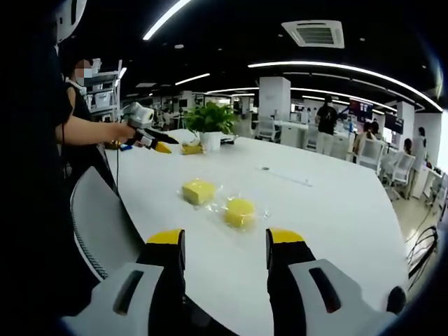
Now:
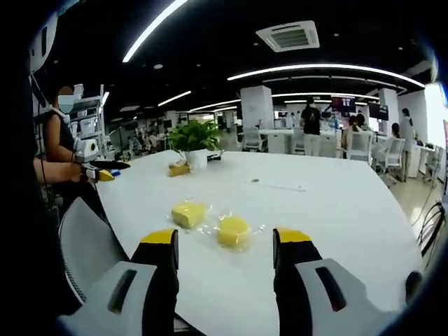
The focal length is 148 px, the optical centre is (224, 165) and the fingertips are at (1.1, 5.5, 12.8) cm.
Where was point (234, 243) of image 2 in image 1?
[239, 224]
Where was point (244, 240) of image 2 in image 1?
[249, 222]
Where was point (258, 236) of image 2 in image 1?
[262, 220]
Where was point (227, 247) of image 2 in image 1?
[233, 226]
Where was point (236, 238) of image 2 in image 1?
[241, 219]
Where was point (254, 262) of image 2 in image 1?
[256, 244]
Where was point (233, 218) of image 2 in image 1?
[241, 200]
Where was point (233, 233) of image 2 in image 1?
[239, 214]
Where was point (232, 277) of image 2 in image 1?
[234, 255]
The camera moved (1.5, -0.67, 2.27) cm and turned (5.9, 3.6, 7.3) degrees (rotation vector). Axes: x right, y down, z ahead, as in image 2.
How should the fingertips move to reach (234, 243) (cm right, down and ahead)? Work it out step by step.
Match in image 1: (239, 224)
Lens distortion: small
Without the rotation = (239, 224) rotated by (-5.9, -3.6, -7.3) degrees = (239, 240)
Disparity in x = 239 - 234 = 5 px, too small to triangulate
Estimated depth ~ 31.5 cm
Right of the camera ~ 2.2 cm
Down from the camera ~ 18.6 cm
Offset = (right, down, depth) - fingertips = (2.2, 18.6, 31.5) - (1.1, 5.5, 12.8) = (1.1, 13.1, 18.7) cm
Between the fingers? no
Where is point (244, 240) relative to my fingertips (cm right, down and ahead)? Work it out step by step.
Match in image 1: (249, 222)
Lens distortion: small
Without the rotation = (249, 222) rotated by (-5.9, -3.6, -7.3) degrees = (249, 236)
Disparity in x = 249 - 244 = 5 px, too small to triangulate
Estimated depth ~ 32.5 cm
Right of the camera ~ 4.8 cm
Down from the camera ~ 18.2 cm
Offset = (right, down, depth) - fingertips = (4.8, 18.2, 32.5) - (1.1, 5.5, 12.8) = (3.7, 12.7, 19.7) cm
Between the fingers? no
